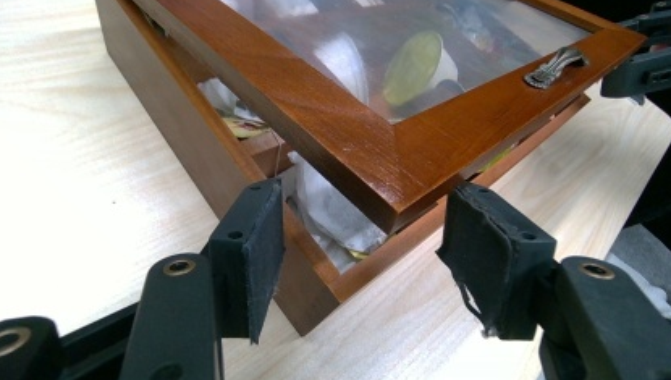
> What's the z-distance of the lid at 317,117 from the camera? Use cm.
That's 9.0 cm.
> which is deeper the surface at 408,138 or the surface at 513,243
Looks like the surface at 408,138.
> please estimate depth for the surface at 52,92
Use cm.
Around 17.6 cm.
